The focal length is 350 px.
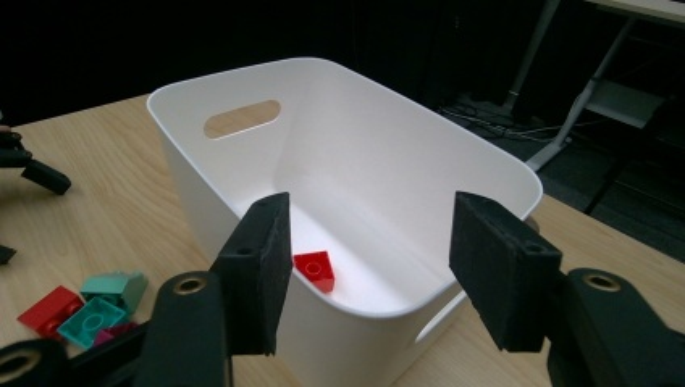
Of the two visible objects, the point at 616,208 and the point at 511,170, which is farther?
the point at 616,208

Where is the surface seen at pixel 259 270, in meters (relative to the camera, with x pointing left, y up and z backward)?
(0.016, -0.015, -0.068)

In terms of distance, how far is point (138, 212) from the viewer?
37.0 centimetres

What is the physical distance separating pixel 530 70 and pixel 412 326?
7.007 ft

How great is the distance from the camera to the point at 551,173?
5.525 feet

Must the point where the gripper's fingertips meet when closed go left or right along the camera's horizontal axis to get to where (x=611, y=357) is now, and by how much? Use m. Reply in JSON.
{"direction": "right", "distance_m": 0.029}

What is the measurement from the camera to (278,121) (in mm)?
370

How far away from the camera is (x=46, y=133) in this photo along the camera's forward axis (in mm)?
456

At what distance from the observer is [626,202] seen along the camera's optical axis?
61.62 inches

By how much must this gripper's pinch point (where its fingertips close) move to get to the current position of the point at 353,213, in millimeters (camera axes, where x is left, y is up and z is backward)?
(-4, -16, -280)

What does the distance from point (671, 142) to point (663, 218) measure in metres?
0.498

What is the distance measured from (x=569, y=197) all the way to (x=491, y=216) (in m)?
1.764

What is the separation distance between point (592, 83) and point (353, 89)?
1.738 m

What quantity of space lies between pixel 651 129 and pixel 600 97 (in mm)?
467

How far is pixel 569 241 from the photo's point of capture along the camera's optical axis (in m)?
0.403

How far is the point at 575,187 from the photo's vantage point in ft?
5.288

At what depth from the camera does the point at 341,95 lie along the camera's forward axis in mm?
350

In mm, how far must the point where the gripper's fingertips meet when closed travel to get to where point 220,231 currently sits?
142

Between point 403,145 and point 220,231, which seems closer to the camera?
point 220,231

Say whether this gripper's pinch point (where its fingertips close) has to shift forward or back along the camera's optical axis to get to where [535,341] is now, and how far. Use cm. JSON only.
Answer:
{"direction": "back", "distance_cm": 4.0}

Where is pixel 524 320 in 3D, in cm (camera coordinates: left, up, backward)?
(-3.7, -2.6, -7.1)

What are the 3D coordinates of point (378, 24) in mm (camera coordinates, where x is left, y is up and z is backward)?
(-159, 729, -1511)

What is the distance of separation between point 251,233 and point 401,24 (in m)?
1.617

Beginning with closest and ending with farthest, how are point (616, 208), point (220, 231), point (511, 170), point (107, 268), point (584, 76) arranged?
point (220, 231), point (511, 170), point (107, 268), point (616, 208), point (584, 76)

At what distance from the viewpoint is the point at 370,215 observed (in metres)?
0.385

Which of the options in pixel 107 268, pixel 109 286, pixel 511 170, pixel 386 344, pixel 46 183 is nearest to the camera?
pixel 386 344

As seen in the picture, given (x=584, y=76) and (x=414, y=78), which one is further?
(x=584, y=76)
